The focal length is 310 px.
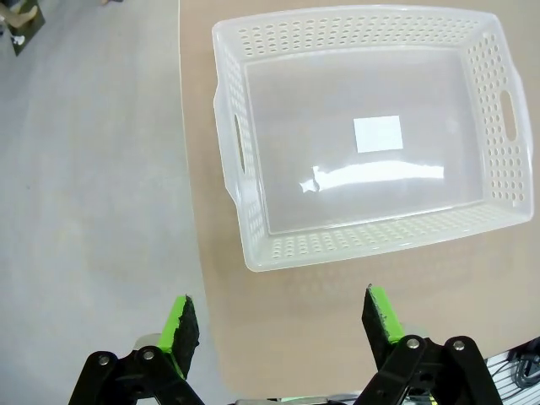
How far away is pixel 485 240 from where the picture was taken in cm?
29.9

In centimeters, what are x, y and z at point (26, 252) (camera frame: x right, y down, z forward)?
(-126.7, 24.0, 122.4)

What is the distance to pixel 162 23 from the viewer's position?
1.090 m

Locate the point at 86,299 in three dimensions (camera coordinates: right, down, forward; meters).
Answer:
(-0.865, 0.441, 1.220)

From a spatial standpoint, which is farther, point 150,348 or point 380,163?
point 380,163

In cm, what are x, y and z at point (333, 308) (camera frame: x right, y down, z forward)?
(7.0, 11.1, 31.8)

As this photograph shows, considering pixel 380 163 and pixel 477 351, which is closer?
pixel 477 351

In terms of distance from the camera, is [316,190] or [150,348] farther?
[316,190]

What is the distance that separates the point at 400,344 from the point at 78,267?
4.835ft

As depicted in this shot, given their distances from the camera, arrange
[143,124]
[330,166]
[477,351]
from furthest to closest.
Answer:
[143,124], [330,166], [477,351]

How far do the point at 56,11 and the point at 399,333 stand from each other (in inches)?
74.95

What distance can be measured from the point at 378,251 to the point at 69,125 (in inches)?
55.46

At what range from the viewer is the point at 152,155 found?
115.2 centimetres

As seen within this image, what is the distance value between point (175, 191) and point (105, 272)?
1.658 ft

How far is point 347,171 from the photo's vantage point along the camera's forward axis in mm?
302

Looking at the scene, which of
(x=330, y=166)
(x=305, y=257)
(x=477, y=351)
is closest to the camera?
(x=477, y=351)

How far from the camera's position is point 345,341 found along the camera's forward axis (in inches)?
12.62

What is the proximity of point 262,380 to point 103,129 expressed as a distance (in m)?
1.202

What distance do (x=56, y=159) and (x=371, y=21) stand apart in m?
1.423

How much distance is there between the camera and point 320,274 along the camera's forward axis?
1.032ft

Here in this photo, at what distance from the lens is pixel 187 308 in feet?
0.412

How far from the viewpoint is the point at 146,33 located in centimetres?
109.7

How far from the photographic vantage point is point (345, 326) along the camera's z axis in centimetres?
31.9
